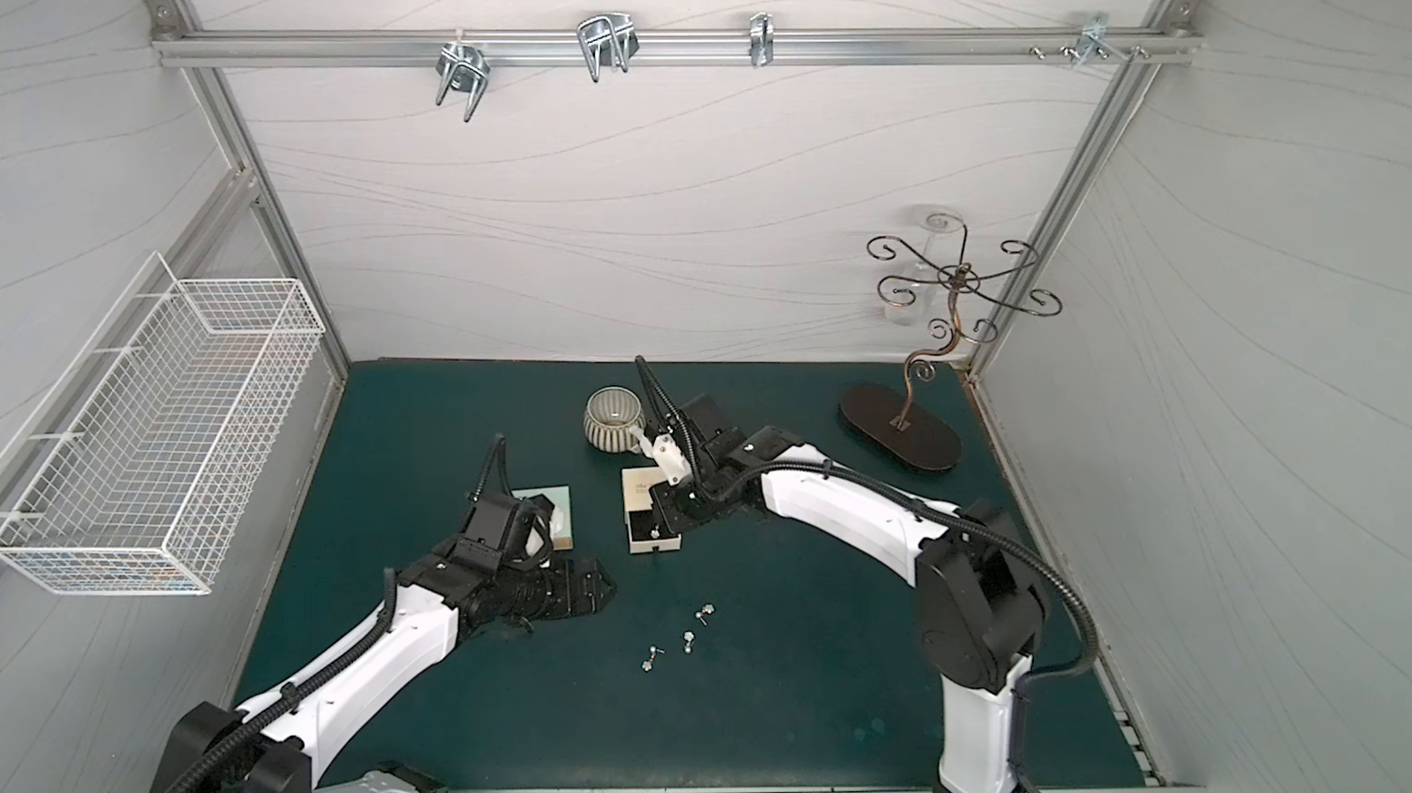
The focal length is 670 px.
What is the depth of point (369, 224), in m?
1.047
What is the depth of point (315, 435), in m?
1.182
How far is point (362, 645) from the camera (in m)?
0.514
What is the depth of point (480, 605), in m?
0.613
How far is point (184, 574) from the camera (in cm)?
58.1
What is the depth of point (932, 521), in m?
0.544
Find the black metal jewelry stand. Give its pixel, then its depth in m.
(922, 441), 1.126 m
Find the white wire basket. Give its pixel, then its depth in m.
(146, 463), 0.698 m
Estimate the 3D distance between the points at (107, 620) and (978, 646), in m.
0.838
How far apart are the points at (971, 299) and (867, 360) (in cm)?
41.2
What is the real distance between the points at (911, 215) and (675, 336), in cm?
43.0
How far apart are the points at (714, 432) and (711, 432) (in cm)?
0.4
